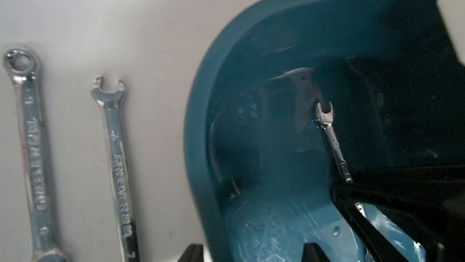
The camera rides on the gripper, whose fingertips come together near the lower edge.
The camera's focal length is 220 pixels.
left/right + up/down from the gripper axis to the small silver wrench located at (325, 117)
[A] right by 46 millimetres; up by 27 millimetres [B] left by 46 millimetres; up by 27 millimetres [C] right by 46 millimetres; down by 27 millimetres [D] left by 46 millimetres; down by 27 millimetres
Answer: A
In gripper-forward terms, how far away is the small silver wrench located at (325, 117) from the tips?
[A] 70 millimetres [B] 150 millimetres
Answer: A
